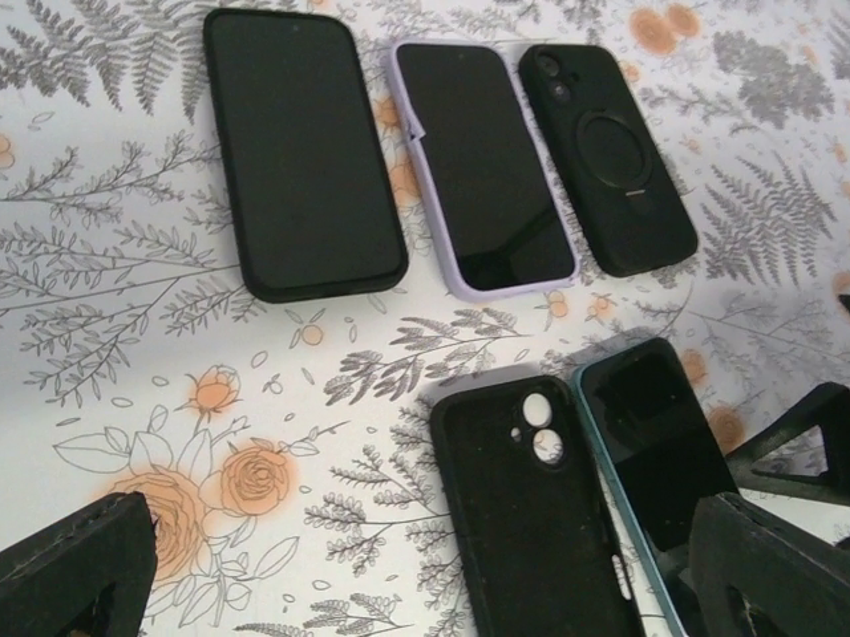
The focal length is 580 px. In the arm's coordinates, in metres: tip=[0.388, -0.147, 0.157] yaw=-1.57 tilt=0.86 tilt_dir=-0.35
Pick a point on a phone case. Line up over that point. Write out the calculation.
Phone case: at (537, 536)
Going straight down, the gripper lands at: (285, 526)
Offset right in the picture ~ 0.112 m
Offset up in the picture ~ -0.004 m
Picture right, in the arm's axes = (cos(yaw), sin(yaw)) = (cos(-1.57), sin(-1.57)) = (0.001, -1.000)
Picture up, in the arm's axes = (-sin(yaw), cos(yaw)) = (1.000, 0.001)
Move = offset right * picture right + offset up * picture up = 0.112 * (0.001, -1.000) + (-0.004) * (1.000, 0.001) = (-0.004, -0.112) m
New position = tip + move = (0.388, -0.147) + (-0.004, -0.112) = (0.384, -0.259) m
Length of the move = sqrt((-0.004)**2 + (-0.112)**2) = 0.112 m
Lined up before moving (within 0.02 m)? 0.112 >= 0.02, so no
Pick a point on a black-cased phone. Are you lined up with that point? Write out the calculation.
Black-cased phone: at (322, 248)
Going straight down, the gripper lands at: (285, 526)
Offset right in the picture ~ 0.006 m
Offset up in the picture ~ 0.117 m
Picture right, in the arm's axes = (cos(yaw), sin(yaw)) = (cos(-1.57), sin(-1.57)) = (0.001, -1.000)
Picture up, in the arm's axes = (-sin(yaw), cos(yaw)) = (1.000, 0.001)
Move = offset right * picture right + offset up * picture up = 0.006 * (0.001, -1.000) + 0.117 * (1.000, 0.001) = (0.117, -0.006) m
New position = tip + move = (0.388, -0.147) + (0.117, -0.006) = (0.505, -0.153) m
Length of the move = sqrt(0.117**2 + (-0.006)**2) = 0.117 m
Lined up (within 0.02 m)? 0.117 >= 0.02, so no
